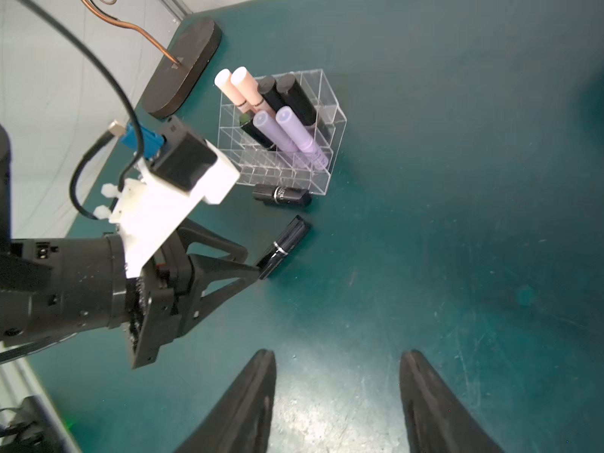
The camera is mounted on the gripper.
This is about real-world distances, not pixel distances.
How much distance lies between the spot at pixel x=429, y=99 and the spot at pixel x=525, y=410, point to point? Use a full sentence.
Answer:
A string stretched from the spot at pixel x=429, y=99 to the spot at pixel x=525, y=410 would measure 0.27 metres.
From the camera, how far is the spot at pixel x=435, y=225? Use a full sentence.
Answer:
The z-distance from the camera to the spot at pixel x=435, y=225 is 0.23 metres.
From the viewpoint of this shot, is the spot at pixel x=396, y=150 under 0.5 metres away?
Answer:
Yes
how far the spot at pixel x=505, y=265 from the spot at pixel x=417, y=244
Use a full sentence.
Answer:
Between the spot at pixel x=505, y=265 and the spot at pixel x=417, y=244, the distance is 0.07 metres.
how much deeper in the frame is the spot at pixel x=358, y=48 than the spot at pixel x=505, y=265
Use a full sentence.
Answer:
Seen from the camera, the spot at pixel x=358, y=48 lies further off than the spot at pixel x=505, y=265 by about 0.16 metres.
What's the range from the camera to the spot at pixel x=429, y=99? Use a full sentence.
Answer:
The range from the camera to the spot at pixel x=429, y=99 is 0.27 metres.
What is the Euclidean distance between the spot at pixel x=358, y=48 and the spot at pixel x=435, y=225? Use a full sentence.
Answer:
The spot at pixel x=358, y=48 and the spot at pixel x=435, y=225 are 0.27 metres apart.
